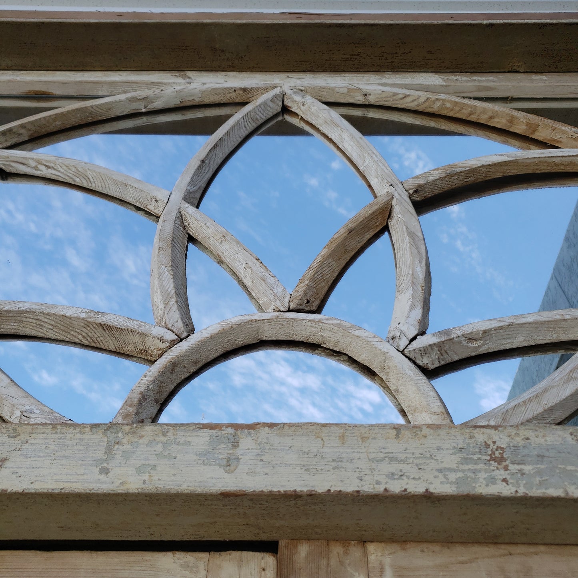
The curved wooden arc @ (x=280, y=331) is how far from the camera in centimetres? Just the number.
95.0
